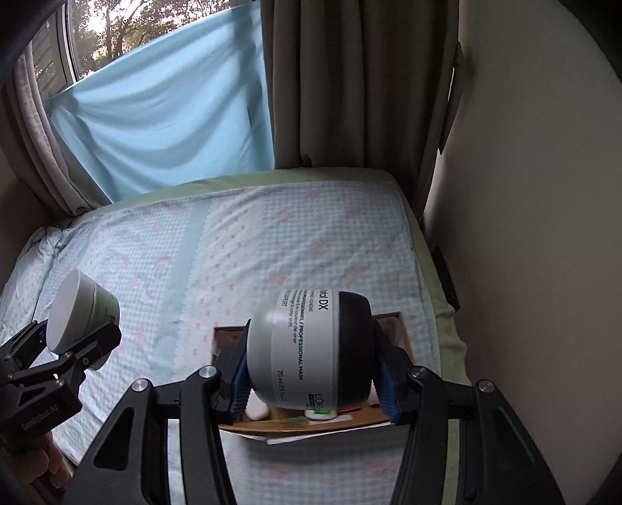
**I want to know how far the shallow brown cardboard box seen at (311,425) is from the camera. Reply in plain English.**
It's 0.282m away.

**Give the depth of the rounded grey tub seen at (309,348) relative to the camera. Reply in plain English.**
The camera is 0.082m from the rounded grey tub seen at (309,348).

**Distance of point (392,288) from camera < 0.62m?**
yes

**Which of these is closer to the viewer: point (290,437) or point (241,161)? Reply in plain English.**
It's point (290,437).

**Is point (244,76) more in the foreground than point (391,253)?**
no

